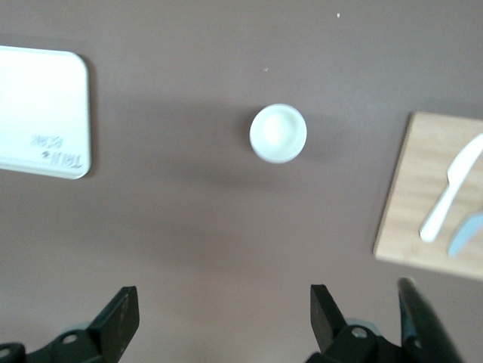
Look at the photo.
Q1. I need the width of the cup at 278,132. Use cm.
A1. 7.8 centimetres

